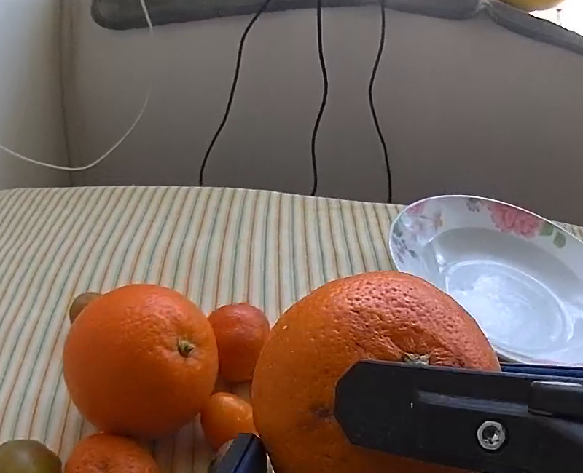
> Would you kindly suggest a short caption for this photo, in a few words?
Gripper by oranges on striped cloth
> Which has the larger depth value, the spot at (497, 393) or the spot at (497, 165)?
spot at (497, 165)
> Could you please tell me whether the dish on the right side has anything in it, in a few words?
It looks empty
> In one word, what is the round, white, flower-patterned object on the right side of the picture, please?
Plate
